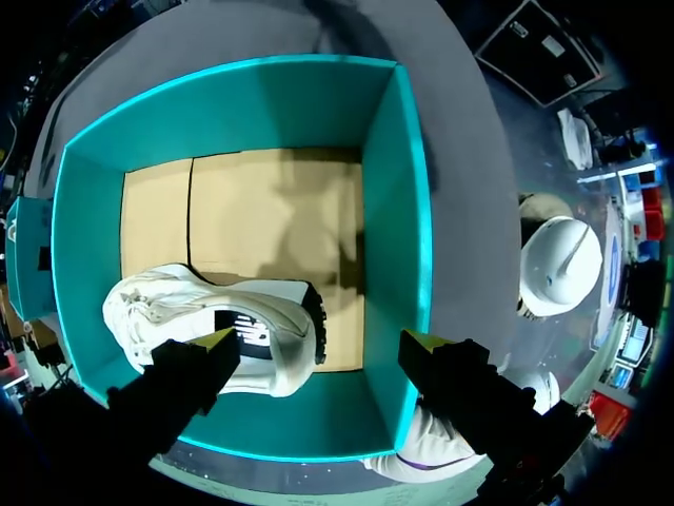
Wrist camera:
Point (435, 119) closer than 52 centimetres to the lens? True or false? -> true
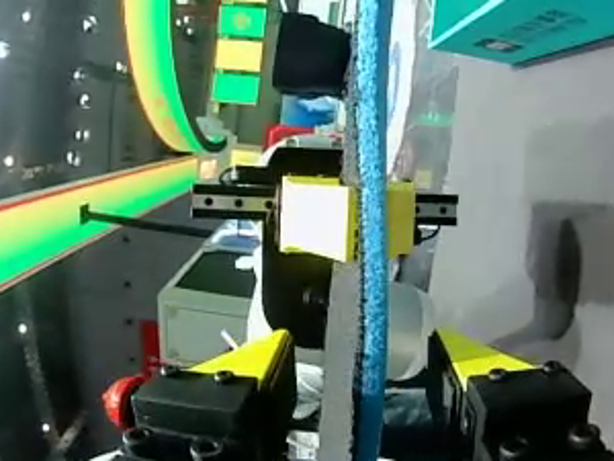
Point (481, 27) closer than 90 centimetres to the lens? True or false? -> true
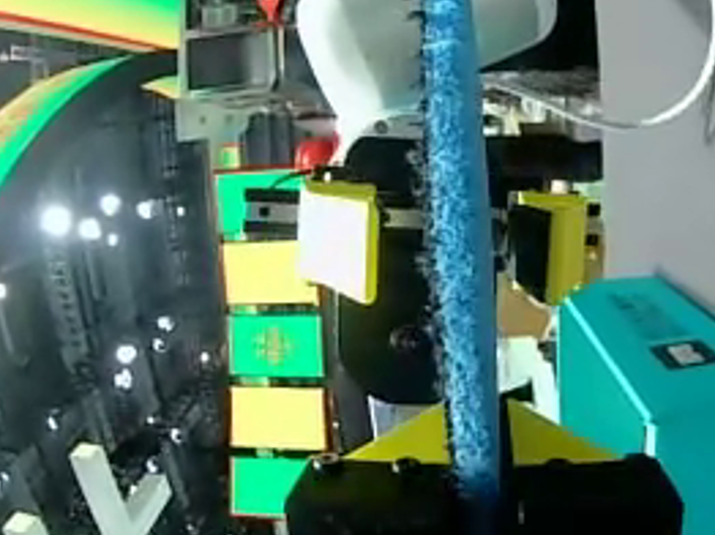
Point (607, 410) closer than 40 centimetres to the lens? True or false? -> false
